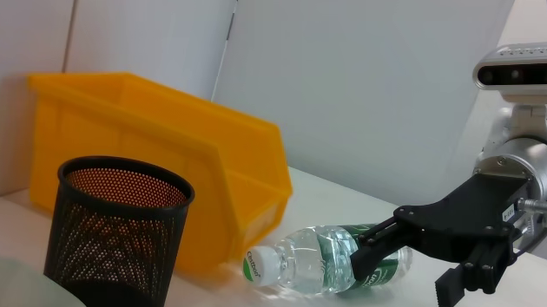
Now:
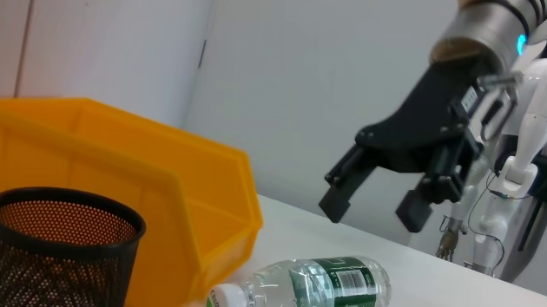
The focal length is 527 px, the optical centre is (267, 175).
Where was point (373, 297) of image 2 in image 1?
[396, 261]
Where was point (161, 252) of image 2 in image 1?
[203, 216]
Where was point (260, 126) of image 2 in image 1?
[287, 97]
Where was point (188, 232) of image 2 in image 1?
[228, 199]
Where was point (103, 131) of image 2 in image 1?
[144, 103]
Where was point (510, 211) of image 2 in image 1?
hidden
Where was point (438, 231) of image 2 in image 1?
hidden
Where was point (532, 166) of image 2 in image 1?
out of view
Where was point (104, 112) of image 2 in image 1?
[144, 85]
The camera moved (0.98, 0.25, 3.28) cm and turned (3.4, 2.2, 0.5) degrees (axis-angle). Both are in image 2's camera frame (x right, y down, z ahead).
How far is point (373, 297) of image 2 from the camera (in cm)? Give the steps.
In image 1: (396, 261)
Lens distortion: small
Corrected for the turn = (396, 261) rotated by (-3.4, -2.2, -0.5) degrees = (377, 292)
Disparity in y = 292 - 297 = -5 px, too small to triangulate
Estimated depth ≈ 46.5 cm
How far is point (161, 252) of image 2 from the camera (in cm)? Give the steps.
In image 1: (203, 216)
Lens distortion: small
Corrected for the turn = (203, 216) rotated by (-3.4, -2.2, -0.5) degrees = (182, 249)
Disparity in x = 182 - 161 = 21 px
Pixels from centre = 182 - 267 = -85 px
Depth = (focal length * move right - pixels from centre * move ahead) / disparity = (527 * 0.98 - (-85) * 3.28) / 21 = (516.46 - (-278.8)) / 21 = 795.26 / 21 = 37.9 cm
